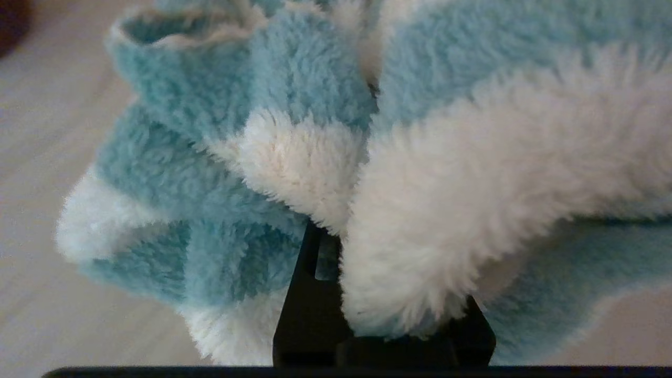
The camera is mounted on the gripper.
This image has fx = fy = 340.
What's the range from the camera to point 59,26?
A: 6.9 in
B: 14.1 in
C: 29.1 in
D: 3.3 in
A
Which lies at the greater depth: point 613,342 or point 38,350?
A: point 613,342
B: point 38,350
A
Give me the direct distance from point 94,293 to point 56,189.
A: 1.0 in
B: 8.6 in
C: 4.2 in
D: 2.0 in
D
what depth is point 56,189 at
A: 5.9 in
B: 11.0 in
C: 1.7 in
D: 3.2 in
A
